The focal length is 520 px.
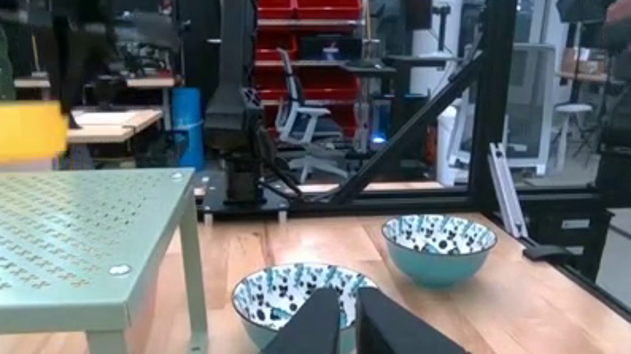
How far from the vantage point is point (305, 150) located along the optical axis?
3.58m

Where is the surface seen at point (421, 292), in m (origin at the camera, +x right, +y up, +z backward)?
(0.111, -0.122, -0.534)

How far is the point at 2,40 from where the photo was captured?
2.021ft

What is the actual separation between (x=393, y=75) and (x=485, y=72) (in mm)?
2912

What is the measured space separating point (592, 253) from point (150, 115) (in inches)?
73.97

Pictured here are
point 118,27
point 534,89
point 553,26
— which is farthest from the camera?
point 553,26

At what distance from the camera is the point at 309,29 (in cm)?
455.3

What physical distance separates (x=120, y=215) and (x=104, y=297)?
11.1cm

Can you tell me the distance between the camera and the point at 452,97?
77.7cm

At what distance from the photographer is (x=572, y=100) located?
3564 mm

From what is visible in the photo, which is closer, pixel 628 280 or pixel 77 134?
pixel 77 134

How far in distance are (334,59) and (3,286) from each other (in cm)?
445.6

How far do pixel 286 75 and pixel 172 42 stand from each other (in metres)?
3.83

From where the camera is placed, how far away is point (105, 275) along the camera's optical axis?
216mm

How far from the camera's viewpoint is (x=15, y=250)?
246mm

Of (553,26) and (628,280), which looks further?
(553,26)

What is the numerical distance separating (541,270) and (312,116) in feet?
10.78

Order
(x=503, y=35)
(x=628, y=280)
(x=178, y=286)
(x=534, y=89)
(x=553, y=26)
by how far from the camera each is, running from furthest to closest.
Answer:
(x=553, y=26), (x=534, y=89), (x=628, y=280), (x=503, y=35), (x=178, y=286)

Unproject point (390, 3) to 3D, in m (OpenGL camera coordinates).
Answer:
(0.624, 1.444, -4.489)

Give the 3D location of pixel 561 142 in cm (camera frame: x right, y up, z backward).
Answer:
(163.1, 22.4, -347.3)

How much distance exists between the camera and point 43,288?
204 millimetres

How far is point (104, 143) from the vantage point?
79.83 inches
